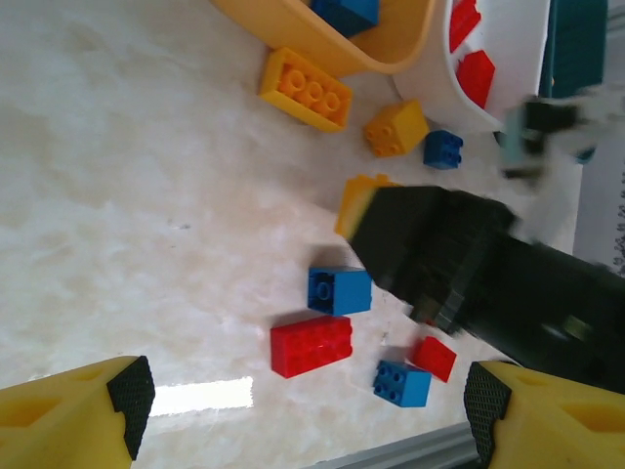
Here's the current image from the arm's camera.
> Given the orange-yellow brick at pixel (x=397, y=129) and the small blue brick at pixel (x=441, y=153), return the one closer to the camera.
Between the orange-yellow brick at pixel (x=397, y=129) and the small blue brick at pixel (x=441, y=153), the one that comes first in depth is the orange-yellow brick.
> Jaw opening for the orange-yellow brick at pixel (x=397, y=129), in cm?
A gripper closing on the orange-yellow brick at pixel (x=397, y=129) needs an opening of about 5.1 cm.
